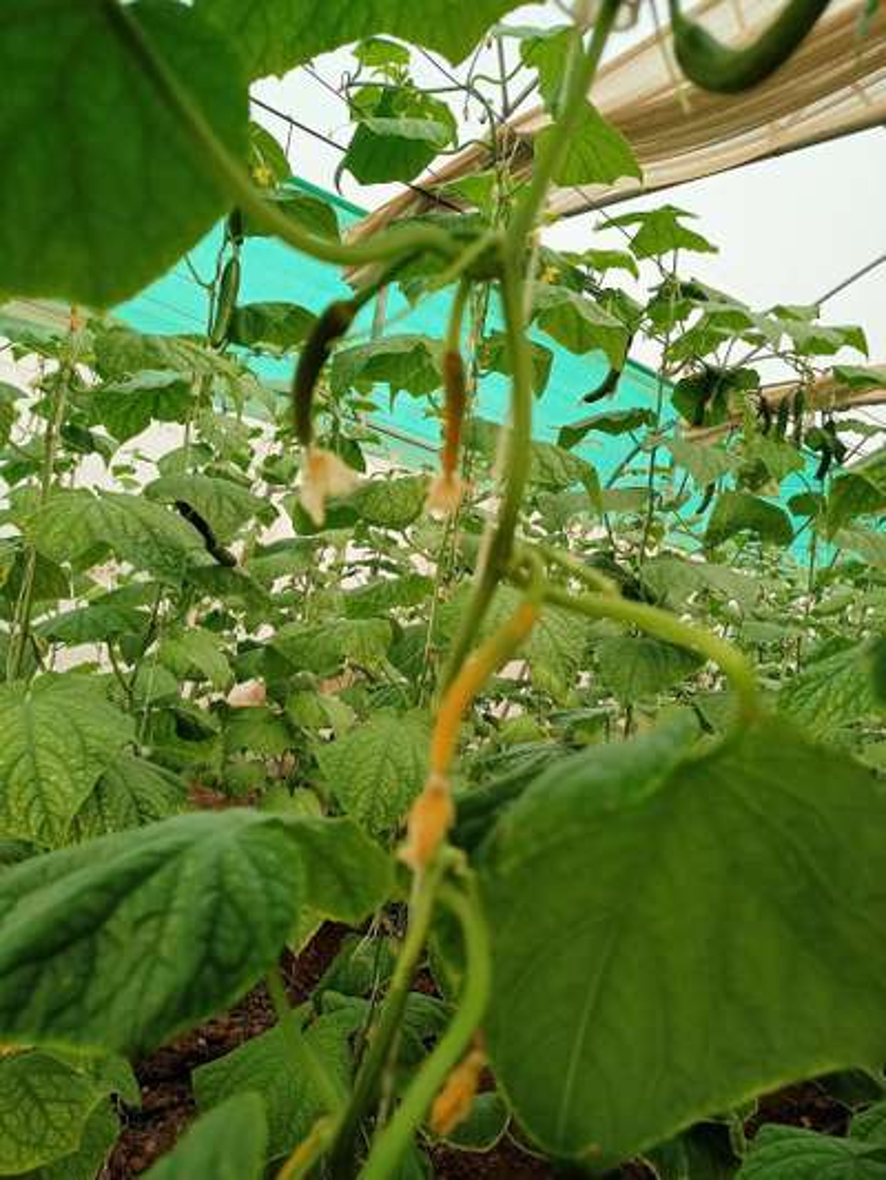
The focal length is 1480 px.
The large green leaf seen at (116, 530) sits 1.562m from the camera.
